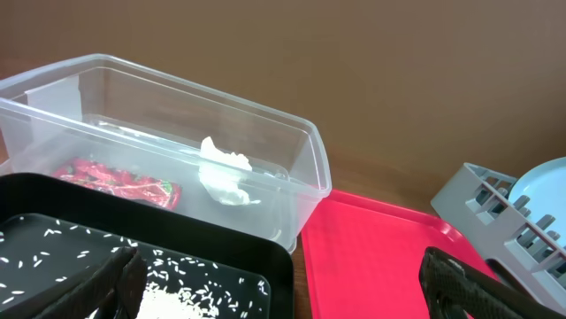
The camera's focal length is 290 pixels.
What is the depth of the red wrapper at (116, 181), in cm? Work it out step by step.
Real size ≈ 12.4 cm
Edge pixels: (61, 167), (179, 198)
Size in the image = √((179 - 61)² + (198 - 167)²) = 122 px
Distance from the camera = focal length × real size / size in the image = 290 × 12.4 / 122 = 29.5 cm
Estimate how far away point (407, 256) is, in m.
0.403
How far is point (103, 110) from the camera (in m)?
0.408
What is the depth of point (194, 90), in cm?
40.2
